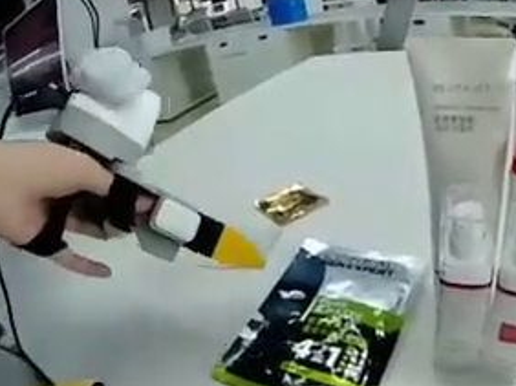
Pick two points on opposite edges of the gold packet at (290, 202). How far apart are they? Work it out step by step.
Physical size ≈ 6.0 cm
Edges: (266, 215), (312, 192)
Apparent size = √((312 − 266)² + (215 − 192)²) = 51 px
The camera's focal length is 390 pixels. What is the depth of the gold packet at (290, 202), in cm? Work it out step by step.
Distance from the camera = focal length × physical size ÷ apparent size = 390 × 6.0 ÷ 51 = 45.9 cm
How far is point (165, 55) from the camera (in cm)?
331.1
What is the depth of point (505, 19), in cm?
191.6
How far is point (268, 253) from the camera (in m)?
0.364
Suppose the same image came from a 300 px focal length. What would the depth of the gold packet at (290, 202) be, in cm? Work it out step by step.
Distance from the camera = focal length × physical size ÷ apparent size = 300 × 6.0 ÷ 51 = 35.3 cm
